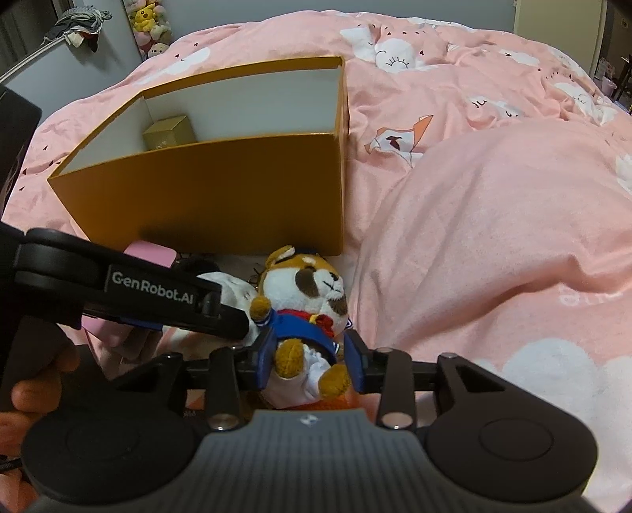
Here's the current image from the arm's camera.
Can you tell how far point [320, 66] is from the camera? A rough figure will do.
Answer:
298mm
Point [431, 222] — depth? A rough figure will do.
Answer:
196mm
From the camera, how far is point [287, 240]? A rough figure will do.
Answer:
247mm
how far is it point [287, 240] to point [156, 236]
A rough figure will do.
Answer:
133mm
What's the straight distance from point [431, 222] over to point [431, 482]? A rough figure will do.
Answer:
184mm
